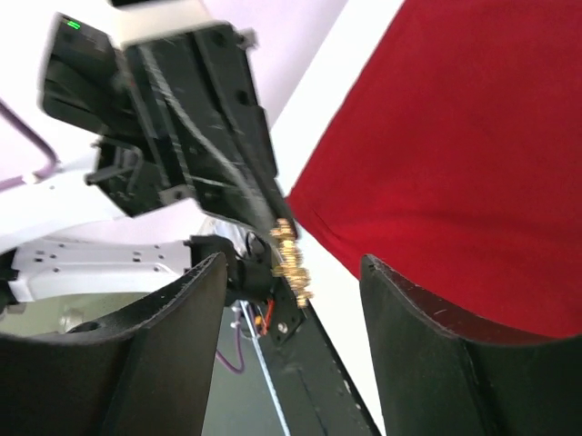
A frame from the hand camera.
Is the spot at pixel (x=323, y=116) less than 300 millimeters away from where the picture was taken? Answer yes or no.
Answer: no
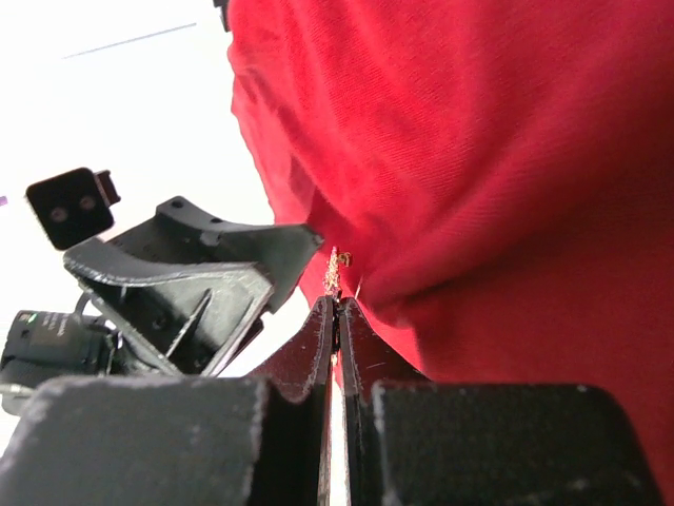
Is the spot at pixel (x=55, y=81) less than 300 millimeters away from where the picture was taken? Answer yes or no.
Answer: no
